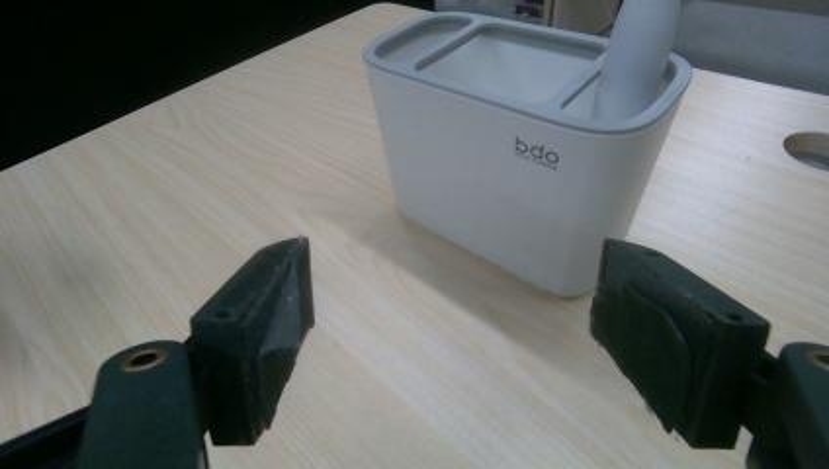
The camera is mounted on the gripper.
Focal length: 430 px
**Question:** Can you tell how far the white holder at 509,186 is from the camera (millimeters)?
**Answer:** 202 mm

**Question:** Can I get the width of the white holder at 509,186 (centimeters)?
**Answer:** 14.4 cm

